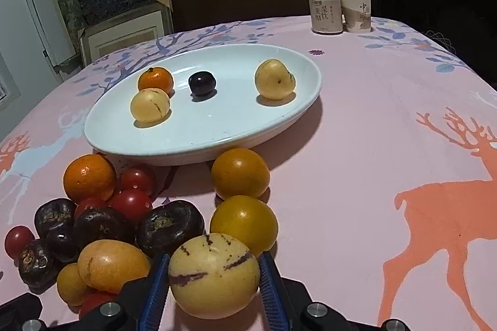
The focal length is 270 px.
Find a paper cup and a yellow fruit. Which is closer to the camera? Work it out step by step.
Paper cup: pixel (356, 3), depth: about 37.5 cm
Yellow fruit: pixel (246, 219), depth: about 13.6 cm
Depths: 13.6 < 37.5
Answer: yellow fruit
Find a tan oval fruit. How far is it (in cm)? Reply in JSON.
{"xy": [214, 272], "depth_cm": 10.7}
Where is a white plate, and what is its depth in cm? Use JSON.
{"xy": [199, 129], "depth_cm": 25.3}
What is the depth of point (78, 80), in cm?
54.9
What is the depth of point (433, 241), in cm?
12.6
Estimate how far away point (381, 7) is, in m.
0.849
